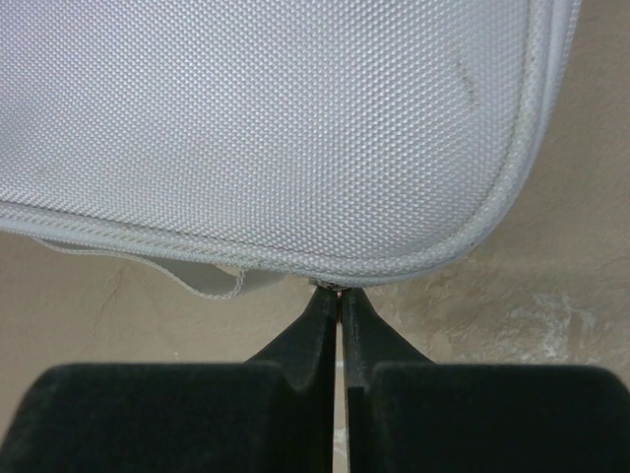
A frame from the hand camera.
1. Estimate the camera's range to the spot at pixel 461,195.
10.3 cm
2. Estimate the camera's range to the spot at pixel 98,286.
23.9 cm
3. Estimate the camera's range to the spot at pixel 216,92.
12.0 cm
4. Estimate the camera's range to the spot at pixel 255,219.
11.5 cm
